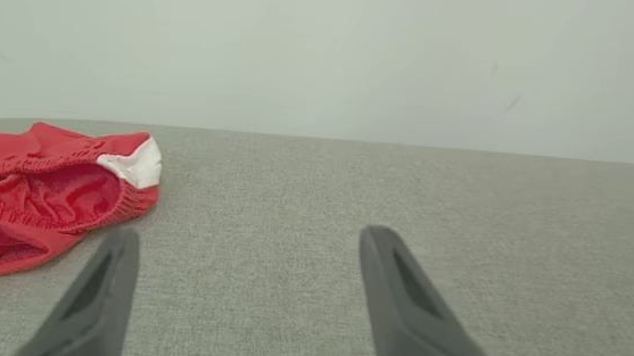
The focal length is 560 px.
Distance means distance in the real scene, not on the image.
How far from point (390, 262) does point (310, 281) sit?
0.186 m

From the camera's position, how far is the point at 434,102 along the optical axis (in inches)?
25.23

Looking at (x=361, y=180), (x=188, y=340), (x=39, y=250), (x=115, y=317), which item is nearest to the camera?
(x=115, y=317)

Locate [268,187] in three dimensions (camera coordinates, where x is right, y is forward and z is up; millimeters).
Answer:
(-33, 371, -6)

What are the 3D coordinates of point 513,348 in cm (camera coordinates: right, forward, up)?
(9.1, 26.1, -7.9)

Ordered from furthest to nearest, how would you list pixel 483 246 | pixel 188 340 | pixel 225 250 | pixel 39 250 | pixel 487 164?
pixel 487 164, pixel 483 246, pixel 225 250, pixel 39 250, pixel 188 340

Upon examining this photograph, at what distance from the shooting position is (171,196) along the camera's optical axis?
0.345 meters

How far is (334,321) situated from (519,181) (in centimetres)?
22.9

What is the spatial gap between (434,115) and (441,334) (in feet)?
1.904

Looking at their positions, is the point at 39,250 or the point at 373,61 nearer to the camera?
the point at 39,250

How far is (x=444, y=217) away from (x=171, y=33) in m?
0.369

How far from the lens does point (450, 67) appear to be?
2.057 ft

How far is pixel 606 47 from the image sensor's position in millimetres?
634

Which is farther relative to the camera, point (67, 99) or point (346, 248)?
point (67, 99)

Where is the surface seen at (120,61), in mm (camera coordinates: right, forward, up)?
(-213, 586, 127)

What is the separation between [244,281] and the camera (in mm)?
276

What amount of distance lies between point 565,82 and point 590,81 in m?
0.027

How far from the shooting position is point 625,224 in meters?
0.384

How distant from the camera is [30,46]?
569mm

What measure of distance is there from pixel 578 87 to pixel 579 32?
0.194 ft

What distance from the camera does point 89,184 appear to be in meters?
0.301

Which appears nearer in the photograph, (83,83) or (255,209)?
(255,209)

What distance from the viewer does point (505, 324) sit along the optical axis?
27.4 cm
